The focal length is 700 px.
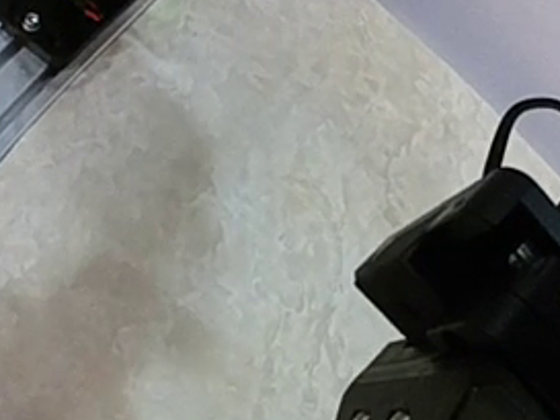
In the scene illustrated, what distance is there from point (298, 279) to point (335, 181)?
8.4cm

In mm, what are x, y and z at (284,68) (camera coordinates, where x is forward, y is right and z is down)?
(520, 2, -106)

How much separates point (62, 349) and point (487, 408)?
1.034 ft

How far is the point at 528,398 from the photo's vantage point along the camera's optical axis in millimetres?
103

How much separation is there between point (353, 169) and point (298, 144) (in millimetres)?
48

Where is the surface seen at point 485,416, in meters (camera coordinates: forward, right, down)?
(0.102, 0.032, 0.032)

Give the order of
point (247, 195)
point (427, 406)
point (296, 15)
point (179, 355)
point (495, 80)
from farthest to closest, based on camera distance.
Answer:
point (495, 80)
point (296, 15)
point (247, 195)
point (179, 355)
point (427, 406)

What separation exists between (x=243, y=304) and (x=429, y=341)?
0.319 metres

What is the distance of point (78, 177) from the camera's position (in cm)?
41.4

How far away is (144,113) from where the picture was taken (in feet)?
1.476

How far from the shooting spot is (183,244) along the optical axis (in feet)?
1.416

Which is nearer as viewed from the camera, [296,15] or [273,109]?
[273,109]

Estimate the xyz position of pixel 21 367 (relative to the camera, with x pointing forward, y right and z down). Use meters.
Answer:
(0.358, -0.142, 0.082)

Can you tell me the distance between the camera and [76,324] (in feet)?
1.254

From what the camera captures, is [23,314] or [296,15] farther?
[296,15]

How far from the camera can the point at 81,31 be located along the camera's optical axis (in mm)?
433

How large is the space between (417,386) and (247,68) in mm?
407

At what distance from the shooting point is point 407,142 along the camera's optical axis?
21.89 inches

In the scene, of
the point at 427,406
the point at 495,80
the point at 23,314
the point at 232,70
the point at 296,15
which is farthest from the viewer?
the point at 495,80

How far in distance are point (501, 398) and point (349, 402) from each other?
0.055 metres

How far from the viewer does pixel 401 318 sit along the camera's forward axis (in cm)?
13.7

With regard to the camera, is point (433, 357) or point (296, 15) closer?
point (433, 357)

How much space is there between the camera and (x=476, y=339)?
107mm
